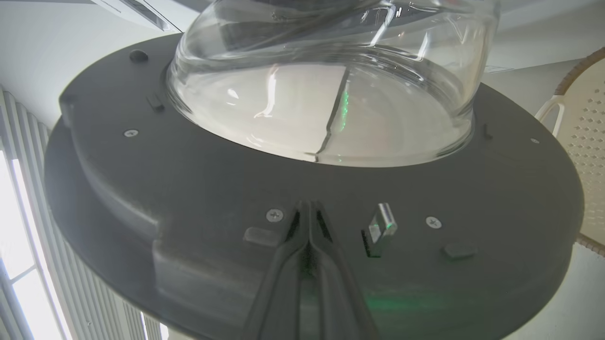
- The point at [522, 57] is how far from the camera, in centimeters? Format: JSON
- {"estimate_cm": 37.3}
